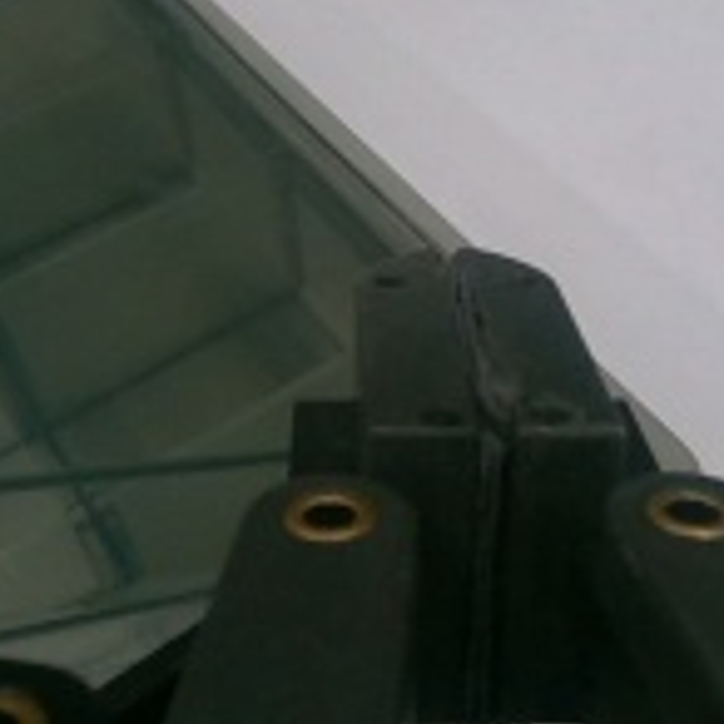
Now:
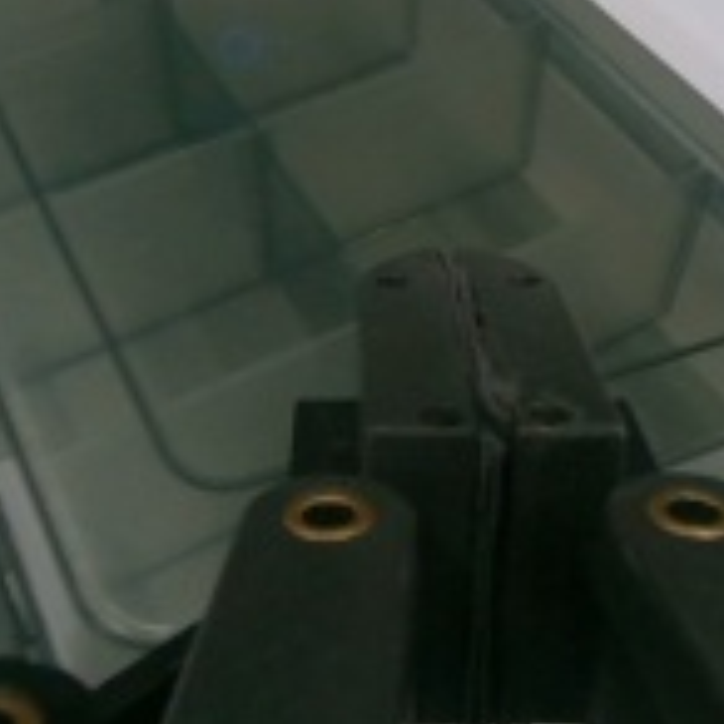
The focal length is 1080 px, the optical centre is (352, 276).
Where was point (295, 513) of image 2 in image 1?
on the gripper
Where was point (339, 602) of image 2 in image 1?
on the gripper
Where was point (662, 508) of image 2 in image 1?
on the gripper
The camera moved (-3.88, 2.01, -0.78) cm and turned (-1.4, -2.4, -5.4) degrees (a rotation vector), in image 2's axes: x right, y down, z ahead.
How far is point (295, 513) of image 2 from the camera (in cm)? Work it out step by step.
In image 1: it moves with the camera, so can't triangulate
Depth ≈ 7.2 cm
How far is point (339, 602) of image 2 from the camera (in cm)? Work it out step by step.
In image 1: it moves with the camera, so can't triangulate
Depth ≈ 6.3 cm
